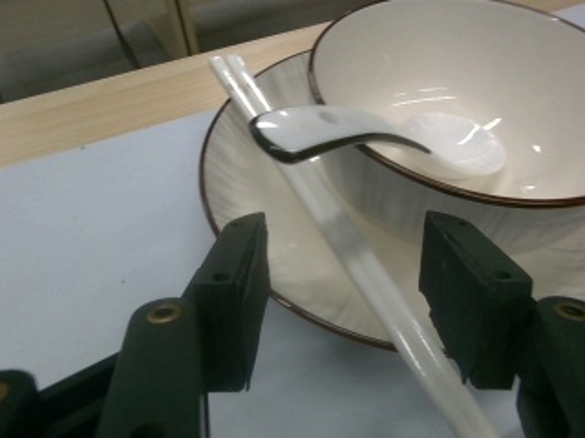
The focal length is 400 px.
Please tell me the depth of the spot at column 30, row 156 as seen from the camera. I need it in cm. Tell me briefly. Depth: 25.4 cm.
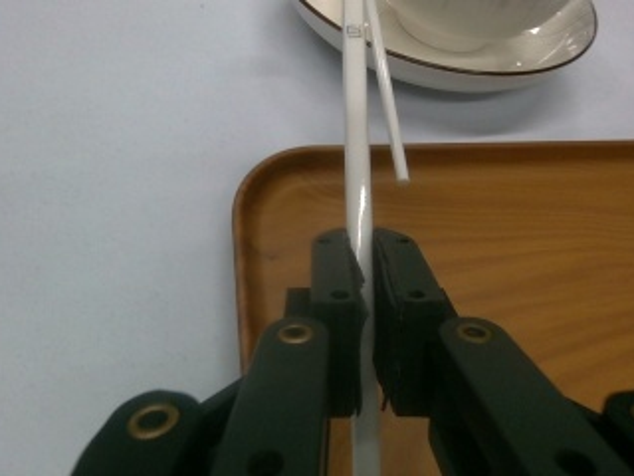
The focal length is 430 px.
Please tell me the depth of the spot at column 250, row 280 as seen from the camera. I need it in cm. Tell me briefly. Depth: 15.0 cm.
